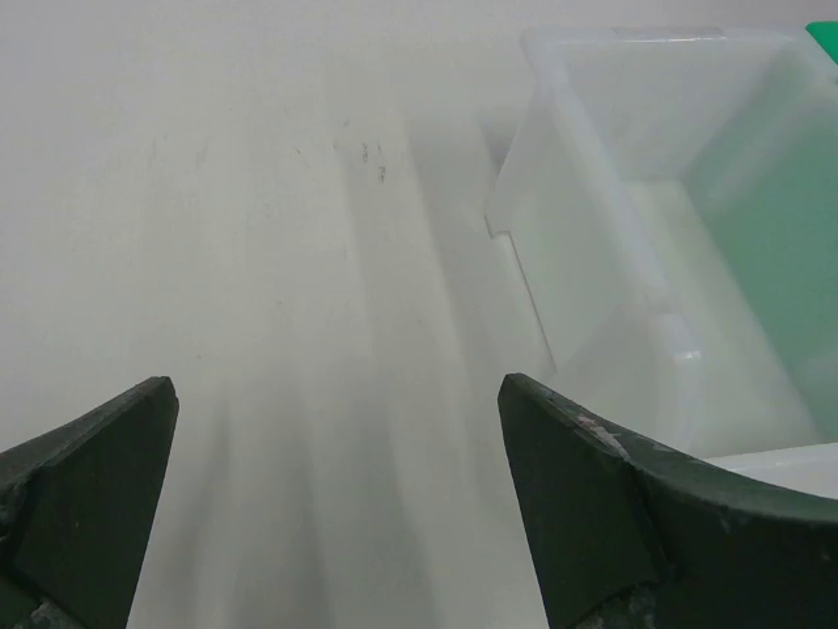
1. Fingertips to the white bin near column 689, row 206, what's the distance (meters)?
0.23
